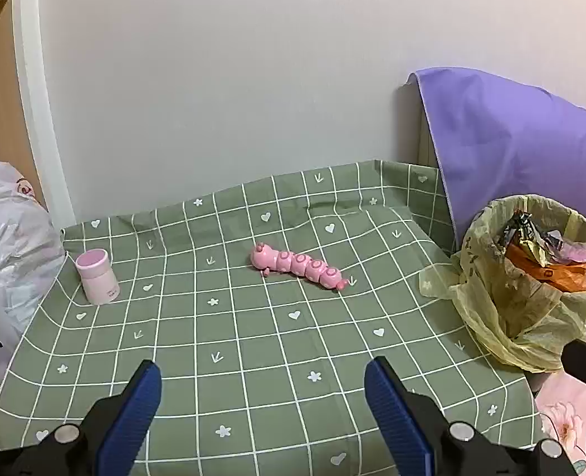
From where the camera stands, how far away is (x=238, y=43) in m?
0.463

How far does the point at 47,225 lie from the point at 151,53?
0.298 meters

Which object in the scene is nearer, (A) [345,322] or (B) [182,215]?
(A) [345,322]

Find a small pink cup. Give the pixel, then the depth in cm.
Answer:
(96, 277), 41.7 cm

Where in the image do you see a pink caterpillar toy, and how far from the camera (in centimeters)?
(298, 266), 48.9 centimeters

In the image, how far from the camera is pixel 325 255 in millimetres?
513

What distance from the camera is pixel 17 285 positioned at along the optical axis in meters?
0.317

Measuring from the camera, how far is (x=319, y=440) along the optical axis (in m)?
0.275

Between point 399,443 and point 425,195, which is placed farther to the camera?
point 425,195

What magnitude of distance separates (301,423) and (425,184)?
16.73 inches

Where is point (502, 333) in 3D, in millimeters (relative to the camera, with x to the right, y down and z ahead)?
(250, 102, 337)

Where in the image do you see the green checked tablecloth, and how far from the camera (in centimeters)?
(243, 371), 34.8 centimeters

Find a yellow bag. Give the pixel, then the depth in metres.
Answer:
[538, 287], 0.310 metres

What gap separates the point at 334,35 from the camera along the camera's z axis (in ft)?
1.592

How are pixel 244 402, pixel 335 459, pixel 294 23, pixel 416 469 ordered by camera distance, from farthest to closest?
pixel 294 23 → pixel 244 402 → pixel 335 459 → pixel 416 469

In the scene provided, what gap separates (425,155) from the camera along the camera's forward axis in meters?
0.568

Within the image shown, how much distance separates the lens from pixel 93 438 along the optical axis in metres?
0.062

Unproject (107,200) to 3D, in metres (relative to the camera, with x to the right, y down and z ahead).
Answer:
(-0.313, -0.073, 0.524)

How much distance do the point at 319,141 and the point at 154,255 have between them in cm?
33.2

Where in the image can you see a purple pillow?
[543, 159]

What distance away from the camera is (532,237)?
36.1cm

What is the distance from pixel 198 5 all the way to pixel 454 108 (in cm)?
43.3
